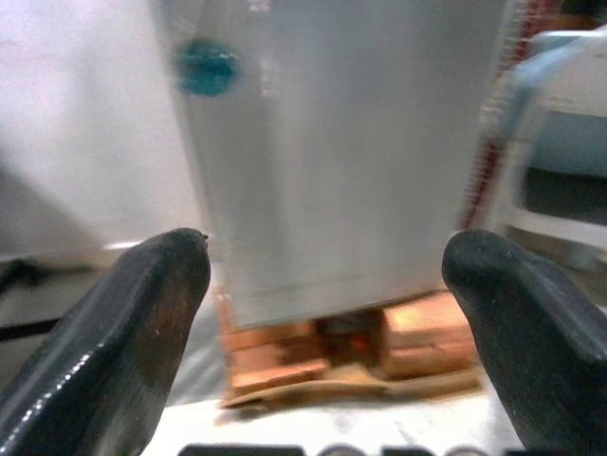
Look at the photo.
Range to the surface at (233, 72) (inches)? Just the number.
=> 17.6
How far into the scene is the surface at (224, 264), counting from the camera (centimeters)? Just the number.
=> 62.1
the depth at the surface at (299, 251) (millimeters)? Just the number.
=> 631
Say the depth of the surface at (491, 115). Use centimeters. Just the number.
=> 55.8
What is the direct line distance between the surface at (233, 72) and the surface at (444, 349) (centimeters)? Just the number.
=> 64.7
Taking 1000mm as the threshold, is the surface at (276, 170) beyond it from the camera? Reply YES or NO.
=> NO
